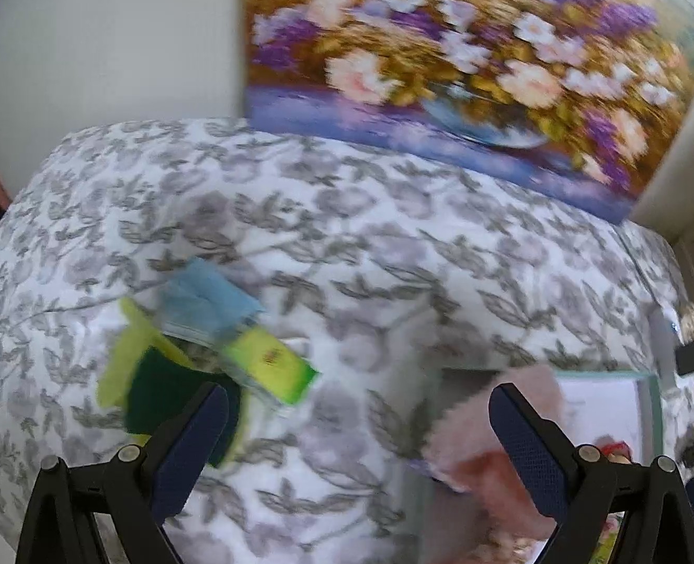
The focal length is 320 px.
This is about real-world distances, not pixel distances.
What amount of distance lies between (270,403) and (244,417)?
0.04 meters

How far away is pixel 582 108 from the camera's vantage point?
27.0 cm

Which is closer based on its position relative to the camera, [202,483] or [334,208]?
[202,483]

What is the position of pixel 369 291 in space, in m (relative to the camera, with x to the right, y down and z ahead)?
(0.021, 0.008, 0.293)

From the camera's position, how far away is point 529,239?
334mm

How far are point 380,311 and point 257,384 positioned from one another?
0.420 feet

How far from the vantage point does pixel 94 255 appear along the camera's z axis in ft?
0.98

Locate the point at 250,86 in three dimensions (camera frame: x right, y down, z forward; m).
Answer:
(-0.130, -0.262, 0.358)

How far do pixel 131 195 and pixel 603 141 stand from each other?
0.62m

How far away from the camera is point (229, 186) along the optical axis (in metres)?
0.35

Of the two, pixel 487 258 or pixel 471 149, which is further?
pixel 471 149

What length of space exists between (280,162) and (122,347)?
10.92 inches

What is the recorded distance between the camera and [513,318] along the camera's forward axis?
0.29m

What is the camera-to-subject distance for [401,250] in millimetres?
304

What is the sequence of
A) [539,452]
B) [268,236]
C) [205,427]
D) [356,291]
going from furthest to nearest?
[268,236], [356,291], [205,427], [539,452]

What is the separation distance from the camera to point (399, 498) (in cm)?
20.6

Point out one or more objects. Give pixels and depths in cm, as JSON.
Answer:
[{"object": "green-and-yellow sponge", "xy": [159, 396], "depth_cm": 20.1}, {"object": "blue face mask", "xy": [206, 302], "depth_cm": 24.8}]

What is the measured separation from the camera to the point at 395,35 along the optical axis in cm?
27.7
